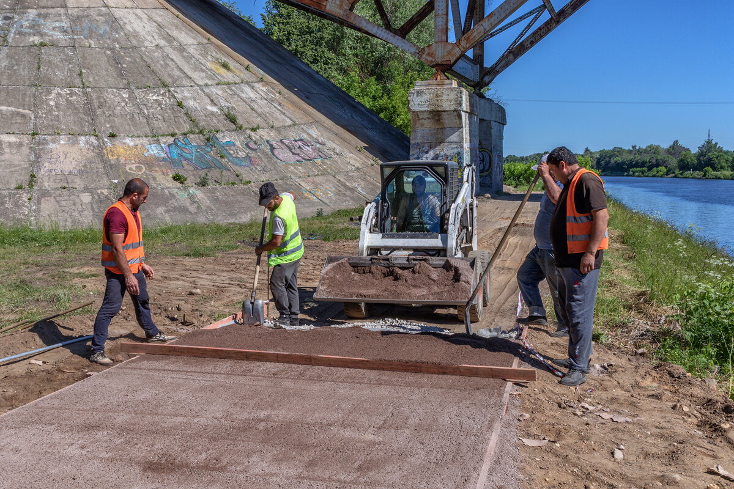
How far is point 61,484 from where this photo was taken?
162 inches

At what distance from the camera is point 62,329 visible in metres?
8.51

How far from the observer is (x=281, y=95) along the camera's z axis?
26859 millimetres

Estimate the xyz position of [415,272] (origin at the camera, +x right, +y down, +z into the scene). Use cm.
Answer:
(70, 41, 901)

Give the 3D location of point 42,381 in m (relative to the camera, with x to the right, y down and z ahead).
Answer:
(-3.52, 1.49, 6.77)

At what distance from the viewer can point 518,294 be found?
11016 millimetres

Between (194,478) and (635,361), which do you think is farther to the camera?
(635,361)

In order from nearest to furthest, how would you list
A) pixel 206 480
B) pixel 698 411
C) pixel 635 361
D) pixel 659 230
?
pixel 206 480, pixel 698 411, pixel 635 361, pixel 659 230

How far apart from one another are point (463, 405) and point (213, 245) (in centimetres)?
1120

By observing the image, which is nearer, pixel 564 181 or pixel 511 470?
pixel 511 470

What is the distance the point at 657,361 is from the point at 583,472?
11.5 ft

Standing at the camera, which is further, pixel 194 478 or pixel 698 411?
pixel 698 411

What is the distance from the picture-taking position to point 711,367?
299 inches

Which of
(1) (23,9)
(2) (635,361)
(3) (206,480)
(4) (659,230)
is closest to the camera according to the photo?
(3) (206,480)

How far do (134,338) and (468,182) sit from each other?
5772mm

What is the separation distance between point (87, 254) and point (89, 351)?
7.03 meters

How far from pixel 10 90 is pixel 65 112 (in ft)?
6.86

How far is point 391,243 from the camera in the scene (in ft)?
32.0

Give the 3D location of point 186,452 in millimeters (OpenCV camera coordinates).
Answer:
(-1318, 1515, 4559)

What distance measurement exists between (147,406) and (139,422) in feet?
1.19

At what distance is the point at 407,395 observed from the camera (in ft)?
18.9

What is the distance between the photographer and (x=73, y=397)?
574 cm

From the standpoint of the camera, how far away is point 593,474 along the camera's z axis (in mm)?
4488
